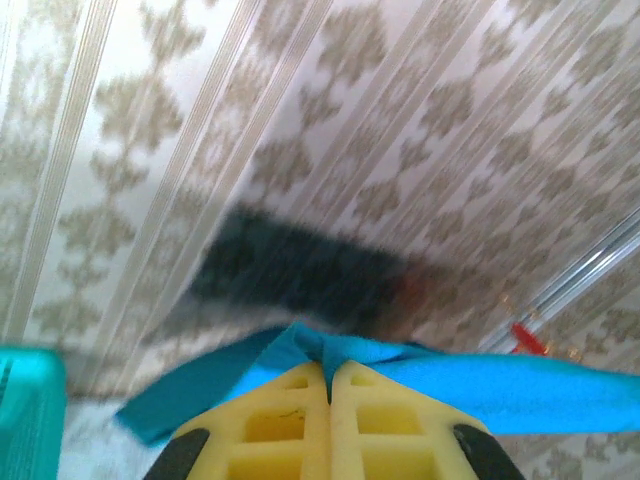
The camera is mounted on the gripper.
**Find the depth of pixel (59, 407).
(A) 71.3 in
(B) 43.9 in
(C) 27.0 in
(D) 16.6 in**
(D)

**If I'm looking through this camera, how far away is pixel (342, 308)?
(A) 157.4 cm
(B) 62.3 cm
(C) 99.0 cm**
(B)

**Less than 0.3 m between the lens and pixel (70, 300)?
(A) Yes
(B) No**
(B)

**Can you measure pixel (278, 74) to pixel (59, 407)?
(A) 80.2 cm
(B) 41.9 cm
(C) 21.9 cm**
(B)

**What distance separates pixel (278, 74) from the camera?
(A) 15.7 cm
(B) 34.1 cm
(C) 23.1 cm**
(B)

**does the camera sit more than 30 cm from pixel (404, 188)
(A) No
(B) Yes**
(B)

